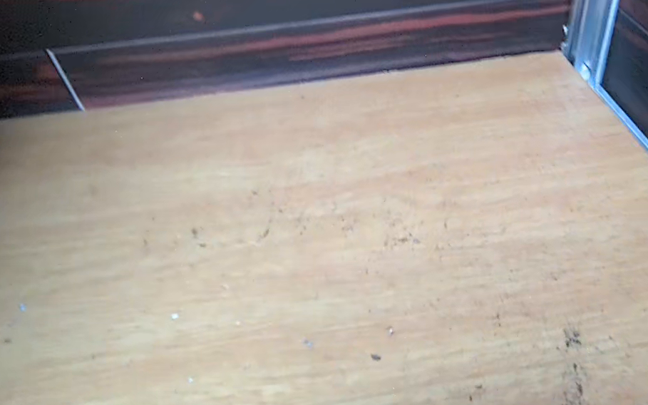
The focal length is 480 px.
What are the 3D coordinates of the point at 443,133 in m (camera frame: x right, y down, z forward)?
(0.100, -0.053, 0.387)

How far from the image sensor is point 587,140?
0.357m

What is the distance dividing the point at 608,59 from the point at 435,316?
348mm

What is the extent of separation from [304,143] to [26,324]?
0.213 metres

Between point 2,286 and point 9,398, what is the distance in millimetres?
83

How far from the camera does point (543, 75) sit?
43.7 cm

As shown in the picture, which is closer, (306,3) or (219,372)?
(219,372)

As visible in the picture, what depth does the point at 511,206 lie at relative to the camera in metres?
0.312

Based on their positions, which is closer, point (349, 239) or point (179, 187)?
point (349, 239)

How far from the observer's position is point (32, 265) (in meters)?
0.336

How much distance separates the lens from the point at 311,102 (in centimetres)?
44.9

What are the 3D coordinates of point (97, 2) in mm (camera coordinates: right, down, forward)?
(-191, -161, 461)

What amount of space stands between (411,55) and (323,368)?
351mm

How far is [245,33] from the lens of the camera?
0.484 meters

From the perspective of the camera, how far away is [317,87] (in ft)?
1.536

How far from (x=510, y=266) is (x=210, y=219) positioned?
202 mm

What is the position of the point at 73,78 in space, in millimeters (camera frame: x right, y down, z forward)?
(-229, -108, 500)

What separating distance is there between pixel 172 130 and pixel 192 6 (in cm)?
11.2

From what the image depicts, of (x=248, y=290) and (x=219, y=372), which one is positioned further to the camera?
(x=248, y=290)

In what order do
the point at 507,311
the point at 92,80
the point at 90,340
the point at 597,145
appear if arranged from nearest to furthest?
the point at 507,311 < the point at 90,340 < the point at 597,145 < the point at 92,80

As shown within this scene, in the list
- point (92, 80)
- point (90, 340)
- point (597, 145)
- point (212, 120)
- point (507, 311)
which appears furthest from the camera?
point (92, 80)

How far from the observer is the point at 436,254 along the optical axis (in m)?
0.289

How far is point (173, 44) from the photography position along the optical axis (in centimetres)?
48.7
